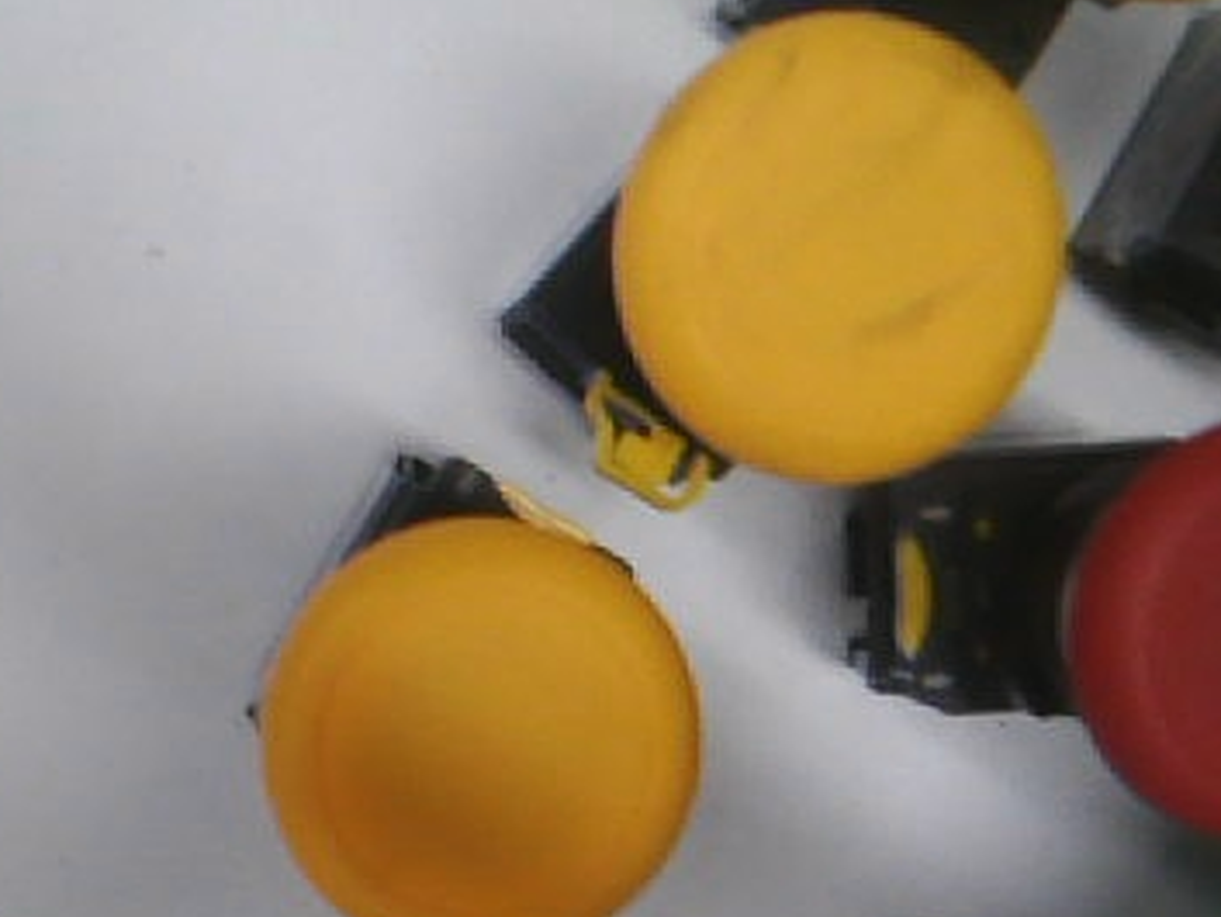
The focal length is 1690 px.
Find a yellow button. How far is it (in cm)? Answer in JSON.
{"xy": [482, 704], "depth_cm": 14.4}
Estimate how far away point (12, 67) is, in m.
0.205
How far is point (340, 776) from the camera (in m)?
0.144
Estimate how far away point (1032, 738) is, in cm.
22.8
